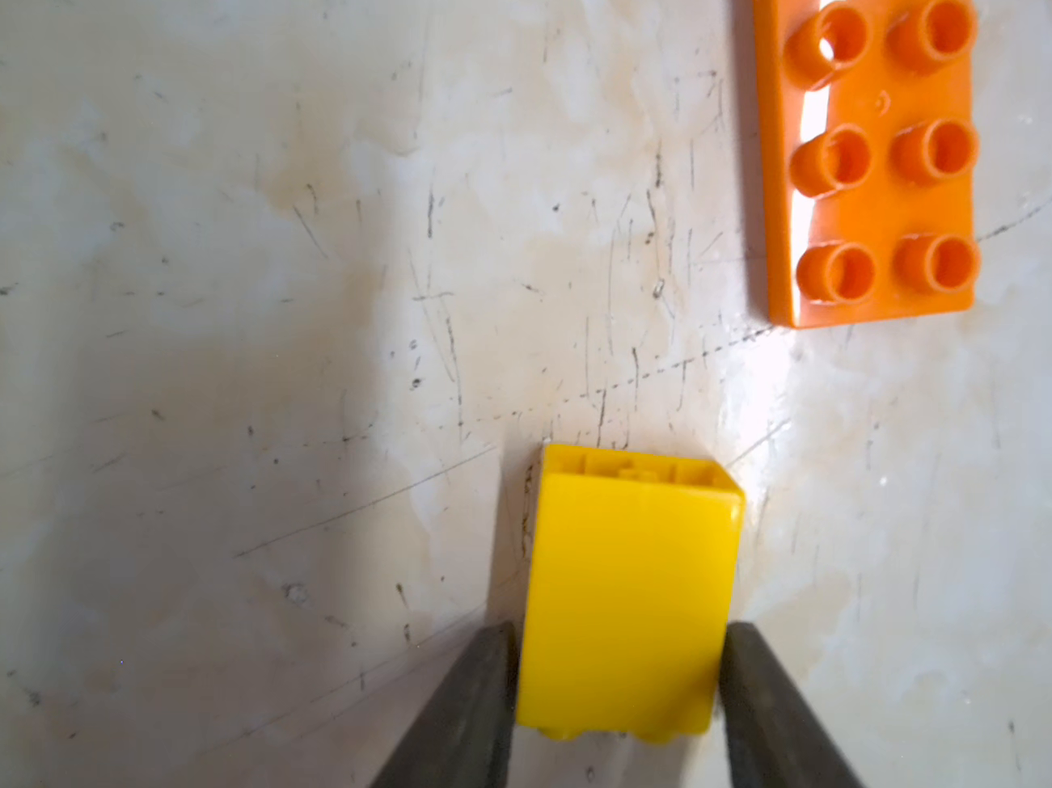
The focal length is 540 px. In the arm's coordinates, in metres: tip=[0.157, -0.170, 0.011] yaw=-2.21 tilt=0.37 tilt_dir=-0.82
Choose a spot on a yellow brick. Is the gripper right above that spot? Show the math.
Yellow brick: at (628, 591)
Where the gripper would land: (607, 656)
Offset right in the image ≈ 0.003 m
Offset up in the image ≈ 0.018 m
Image right, in the arm's axes = (cos(yaw), sin(yaw)) = (cos(-2.21), sin(-2.21)) = (-0.597, -0.803)
Image up, in the arm's axes = (-sin(yaw), cos(yaw)) = (0.803, -0.597)
Move = offset right × image right + offset up × image up = 0.003 × (-0.597, -0.803) + 0.018 × (0.803, -0.597) = (0.013, -0.013) m
Goal = tip + move = (0.157, -0.170) + (0.013, -0.013) = (0.170, -0.183) m
Length of the move = √(0.013² + (-0.013)²) = 0.018 m
Lined up (within 0.02 m)? 0.018 < 0.02, so yes
